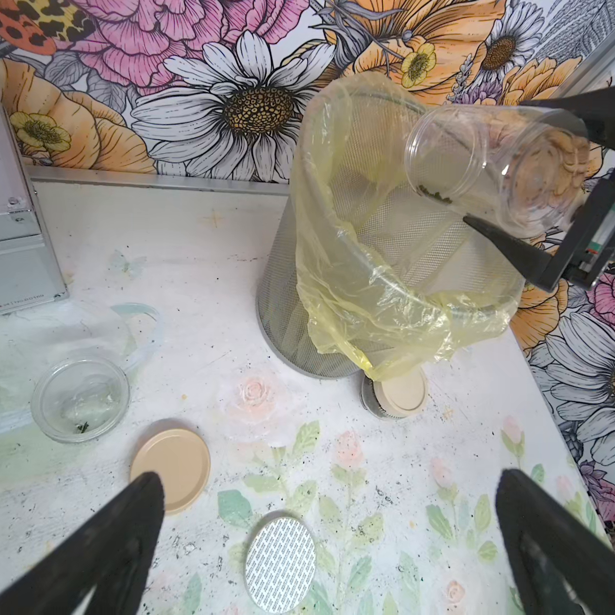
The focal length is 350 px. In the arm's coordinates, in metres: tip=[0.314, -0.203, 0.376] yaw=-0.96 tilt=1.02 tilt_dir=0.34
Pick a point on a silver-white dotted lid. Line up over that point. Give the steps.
Silver-white dotted lid: at (279, 571)
Spot straight below the gripper: (207, 496)
Gap right in the image ≈ 0.086 m
Gap up in the image ≈ -0.069 m
Image right, in the arm's axes = (cos(yaw), sin(yaw)) = (cos(-0.96), sin(-0.96)) = (0.574, -0.819)
Image up, in the arm's axes = (-sin(yaw), cos(yaw)) = (0.819, 0.574)
Move = gap right × image right + gap up × image up = 0.086 × (0.574, -0.819) + (-0.069) × (0.819, 0.574) = (-0.007, -0.110) m
Goal = tip + move = (0.314, -0.203) + (-0.007, -0.110) = (0.307, -0.313) m
Length of the move = √((-0.007)² + (-0.110)²) = 0.110 m
Lined up to begin with (within 0.02 m)? 0.110 ≥ 0.02, so no
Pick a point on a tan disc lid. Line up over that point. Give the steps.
Tan disc lid: at (173, 455)
Spot straight below the gripper: (207, 496)
Gap right in the image ≈ -0.043 m
Gap up in the image ≈ 0.038 m
Image right, in the arm's axes = (cos(yaw), sin(yaw)) = (cos(-0.96), sin(-0.96)) = (0.574, -0.819)
Image up, in the arm's axes = (-sin(yaw), cos(yaw)) = (0.819, 0.574)
Move = gap right × image right + gap up × image up = -0.043 × (0.574, -0.819) + 0.038 × (0.819, 0.574) = (0.006, 0.057) m
Goal = tip + move = (0.314, -0.203) + (0.006, 0.057) = (0.320, -0.146) m
Length of the move = √(0.006² + 0.057²) = 0.057 m
Lined up to begin with (within 0.02 m)? 0.057 ≥ 0.02, so no
